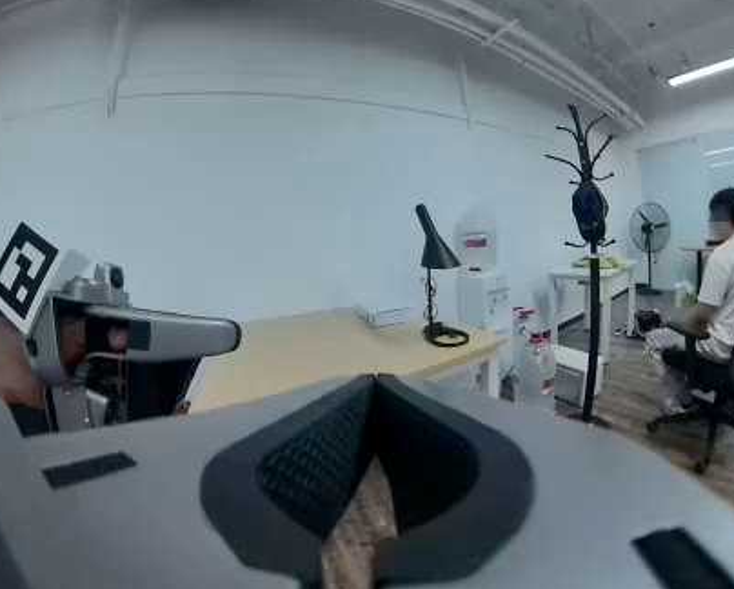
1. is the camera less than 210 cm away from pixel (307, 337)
yes
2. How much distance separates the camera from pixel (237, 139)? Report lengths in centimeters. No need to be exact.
Measured from the camera, pixel (237, 139) is 138 cm away.
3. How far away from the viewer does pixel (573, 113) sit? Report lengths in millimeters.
Measured from the camera, pixel (573, 113) is 950 mm away.
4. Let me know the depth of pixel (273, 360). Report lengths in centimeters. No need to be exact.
From the viewpoint of this photo, pixel (273, 360) is 97 cm away.
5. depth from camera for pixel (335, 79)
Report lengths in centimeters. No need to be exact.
Pixel (335, 79) is at a depth of 152 cm.
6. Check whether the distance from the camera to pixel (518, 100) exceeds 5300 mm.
no
